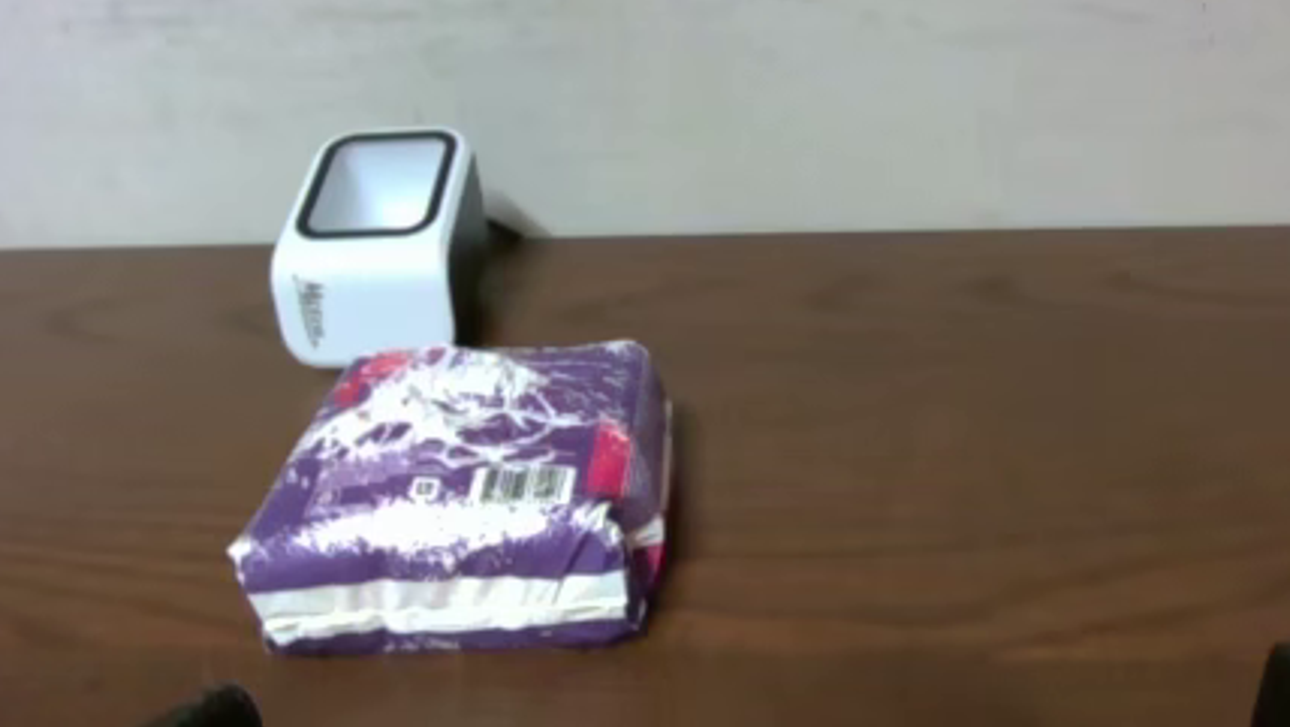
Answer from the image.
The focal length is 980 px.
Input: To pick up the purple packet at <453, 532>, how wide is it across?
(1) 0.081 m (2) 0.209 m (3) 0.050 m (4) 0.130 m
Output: (4)
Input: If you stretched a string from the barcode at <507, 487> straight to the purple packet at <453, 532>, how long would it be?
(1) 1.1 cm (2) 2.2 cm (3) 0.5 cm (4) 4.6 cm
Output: (2)
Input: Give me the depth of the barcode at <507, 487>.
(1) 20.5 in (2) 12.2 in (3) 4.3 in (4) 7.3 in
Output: (2)
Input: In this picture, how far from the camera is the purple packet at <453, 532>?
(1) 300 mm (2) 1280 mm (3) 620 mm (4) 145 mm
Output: (1)
